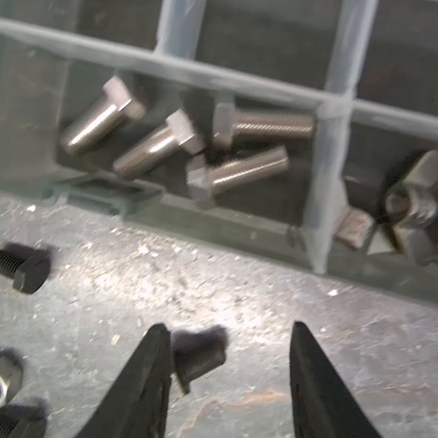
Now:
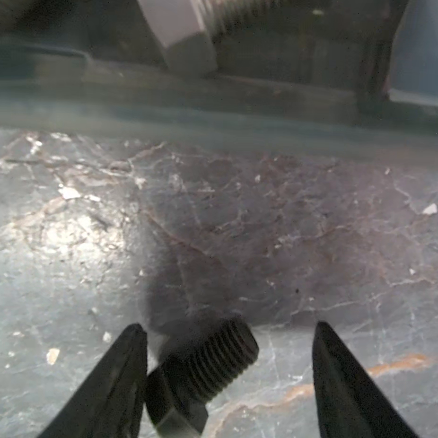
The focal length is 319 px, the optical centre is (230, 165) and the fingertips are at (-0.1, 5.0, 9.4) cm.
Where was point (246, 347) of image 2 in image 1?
[221, 355]
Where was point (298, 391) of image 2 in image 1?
[250, 398]
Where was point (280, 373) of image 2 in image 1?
[240, 382]
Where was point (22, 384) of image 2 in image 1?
[95, 354]
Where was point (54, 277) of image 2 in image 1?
[126, 293]
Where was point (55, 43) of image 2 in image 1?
[151, 183]
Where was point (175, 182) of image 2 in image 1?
[194, 253]
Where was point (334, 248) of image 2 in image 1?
[276, 305]
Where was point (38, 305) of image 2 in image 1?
[115, 307]
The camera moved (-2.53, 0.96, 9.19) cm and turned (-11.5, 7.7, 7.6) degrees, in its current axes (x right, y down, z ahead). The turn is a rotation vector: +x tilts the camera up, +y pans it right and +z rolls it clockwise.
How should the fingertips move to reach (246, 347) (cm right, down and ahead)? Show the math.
In image 1: (221, 355)
Lens distortion: small, but non-square pixels can throw off triangulation
Estimated depth ≈ 9.9 cm
Right of the camera ≈ 0.5 cm
Down from the camera ≈ 5.3 cm
From the fingertips = (right, down, depth) - fingertips = (0.5, 5.3, 9.9) - (-0.1, 5.0, 9.4) = (0.6, 0.3, 0.5) cm
Between the fingers? yes
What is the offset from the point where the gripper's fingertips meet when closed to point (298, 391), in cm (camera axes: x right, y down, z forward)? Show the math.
In image 1: (250, 398)
Lens distortion: small
With the camera's turn undone = (250, 398) rotated by (11.5, -7.7, -7.6) degrees = (230, 309)
Shift in y = 309 - 391 = -82 px
Pixels from centre = 309 - 165 = 144 px
Depth = (focal length * move down - pixels from centre * move ahead) / shift = (319 * 0.96 - 144 * 9.19) / (-82) = (306.24 - 1323.36) / (-82) = -1017.12 / (-82) = 12.4 cm
Right of the camera ≈ 2.6 cm
Down from the camera ≈ 8.3 cm
From the fingertips = (right, down, depth) - fingertips = (2.6, 8.3, 12.4) - (-0.1, 5.0, 9.4) = (2.7, 3.3, 3.0) cm
Between the fingers? no
